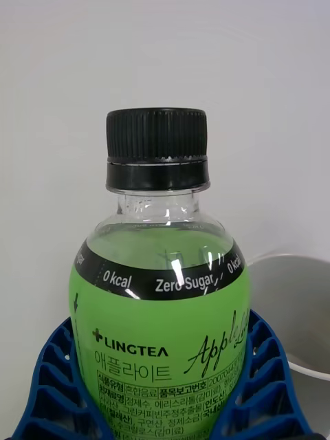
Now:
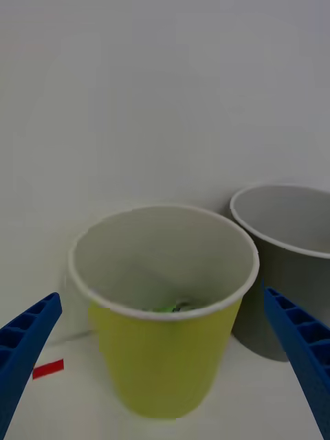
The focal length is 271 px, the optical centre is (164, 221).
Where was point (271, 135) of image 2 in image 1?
[256, 219]
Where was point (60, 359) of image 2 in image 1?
out of view
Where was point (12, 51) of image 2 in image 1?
out of view
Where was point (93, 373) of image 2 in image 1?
out of view
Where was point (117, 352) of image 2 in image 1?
out of view
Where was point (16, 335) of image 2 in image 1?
on the gripper
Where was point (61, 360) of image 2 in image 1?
out of view
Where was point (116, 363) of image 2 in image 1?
out of view
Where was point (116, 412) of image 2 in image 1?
out of view
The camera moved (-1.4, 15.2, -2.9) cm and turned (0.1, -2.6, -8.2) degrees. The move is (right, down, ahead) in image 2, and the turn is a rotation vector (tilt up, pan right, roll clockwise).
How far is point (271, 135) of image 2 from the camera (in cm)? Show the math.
Match in image 1: (256, 219)
Lens distortion: small
With the camera's turn undone = (256, 219) rotated by (-0.1, 2.6, 8.2) degrees = (269, 234)
Parallax in y = 234 - 135 = 99 px
Pixels from centre = 234 - 221 = 13 px
Depth = (focal length × move down - pixels from centre × move ahead) / parallax = (271 × 15.2 - 13 × (-2.9)) / 99 = (4119.2 - (-37.7)) / 99 = 4156.9 / 99 = 42.0 cm
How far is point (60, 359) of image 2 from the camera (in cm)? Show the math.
Match in image 1: out of view, so can't triangulate
Estimated depth ≈ 42.5 cm
